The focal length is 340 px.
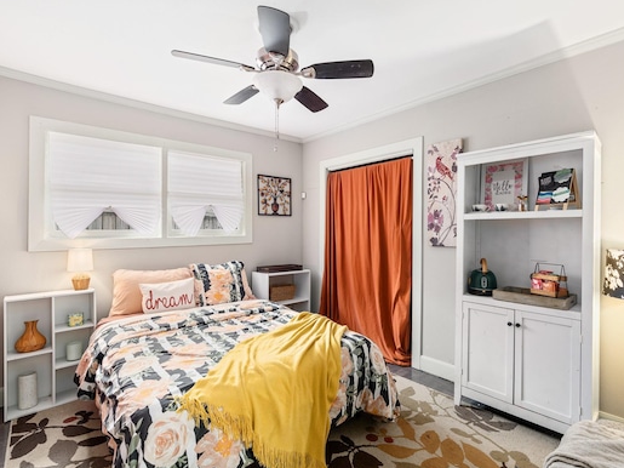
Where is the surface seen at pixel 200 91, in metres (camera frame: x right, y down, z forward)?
(-1.01, -1.30, 3.14)

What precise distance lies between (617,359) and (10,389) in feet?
14.4

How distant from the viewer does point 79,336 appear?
3.06 meters

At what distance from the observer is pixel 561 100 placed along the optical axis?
2368mm

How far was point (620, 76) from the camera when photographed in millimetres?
2122

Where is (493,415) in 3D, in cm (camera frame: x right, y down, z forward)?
(134, 133, 248)

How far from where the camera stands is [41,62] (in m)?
2.66

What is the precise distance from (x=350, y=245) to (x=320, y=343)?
2.01 meters

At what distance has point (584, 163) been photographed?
6.59ft

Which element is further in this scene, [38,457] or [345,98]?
[345,98]

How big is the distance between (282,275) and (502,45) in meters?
3.32

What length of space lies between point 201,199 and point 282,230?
114cm

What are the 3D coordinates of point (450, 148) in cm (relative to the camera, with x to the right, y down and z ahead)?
(125, -77, 300)

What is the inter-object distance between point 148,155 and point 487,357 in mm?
3574

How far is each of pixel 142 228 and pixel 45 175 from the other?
88 centimetres

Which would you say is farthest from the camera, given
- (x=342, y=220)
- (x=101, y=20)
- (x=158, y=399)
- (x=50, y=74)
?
(x=342, y=220)

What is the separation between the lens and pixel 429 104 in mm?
3186

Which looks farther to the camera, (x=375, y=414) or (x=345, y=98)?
(x=345, y=98)

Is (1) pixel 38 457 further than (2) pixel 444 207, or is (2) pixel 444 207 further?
(2) pixel 444 207

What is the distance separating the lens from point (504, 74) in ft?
8.66

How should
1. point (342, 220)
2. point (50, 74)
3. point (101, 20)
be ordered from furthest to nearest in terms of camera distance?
point (342, 220)
point (50, 74)
point (101, 20)

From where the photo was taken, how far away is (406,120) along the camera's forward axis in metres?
3.40

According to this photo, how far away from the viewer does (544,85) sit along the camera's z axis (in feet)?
8.03
